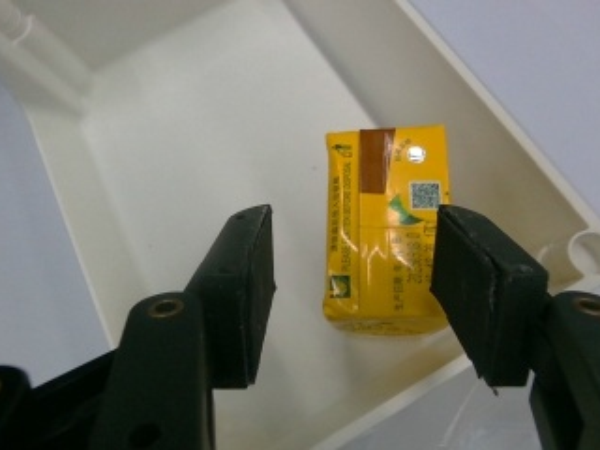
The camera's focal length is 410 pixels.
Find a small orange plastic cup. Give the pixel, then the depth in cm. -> I can't see the small orange plastic cup here.
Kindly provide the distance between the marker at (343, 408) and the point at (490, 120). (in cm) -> I can't see the marker here.
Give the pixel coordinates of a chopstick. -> I can't find the chopstick in this picture.
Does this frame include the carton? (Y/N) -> Y
